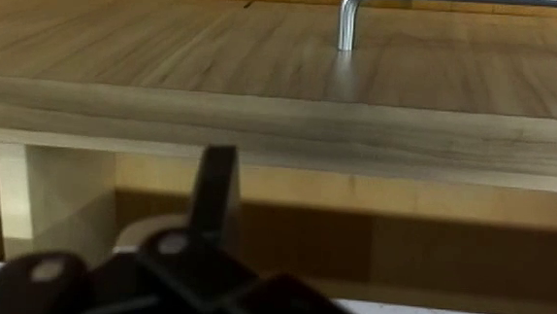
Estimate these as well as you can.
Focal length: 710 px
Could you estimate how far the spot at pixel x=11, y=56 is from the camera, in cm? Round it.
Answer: 28
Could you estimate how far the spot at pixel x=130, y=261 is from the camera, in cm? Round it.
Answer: 12
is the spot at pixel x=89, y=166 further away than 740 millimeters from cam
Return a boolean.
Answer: False
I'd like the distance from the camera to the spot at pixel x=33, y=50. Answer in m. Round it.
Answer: 0.29
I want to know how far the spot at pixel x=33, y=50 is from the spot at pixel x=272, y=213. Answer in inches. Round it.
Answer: 6
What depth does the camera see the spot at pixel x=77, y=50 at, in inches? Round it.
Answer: 11
